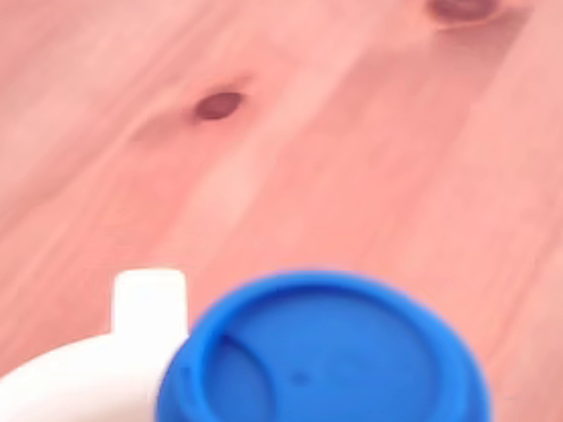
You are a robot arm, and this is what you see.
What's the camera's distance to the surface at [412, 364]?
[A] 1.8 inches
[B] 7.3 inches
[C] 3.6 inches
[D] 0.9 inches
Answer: C
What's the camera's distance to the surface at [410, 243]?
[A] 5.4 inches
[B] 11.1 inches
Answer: B
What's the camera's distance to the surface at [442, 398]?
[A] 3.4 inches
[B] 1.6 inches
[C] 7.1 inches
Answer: A
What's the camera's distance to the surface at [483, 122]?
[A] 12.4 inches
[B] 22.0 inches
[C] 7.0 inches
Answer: A
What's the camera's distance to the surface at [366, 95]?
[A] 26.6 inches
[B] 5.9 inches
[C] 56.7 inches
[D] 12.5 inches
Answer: D
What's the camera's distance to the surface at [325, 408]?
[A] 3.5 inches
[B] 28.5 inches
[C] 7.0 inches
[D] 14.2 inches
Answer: A
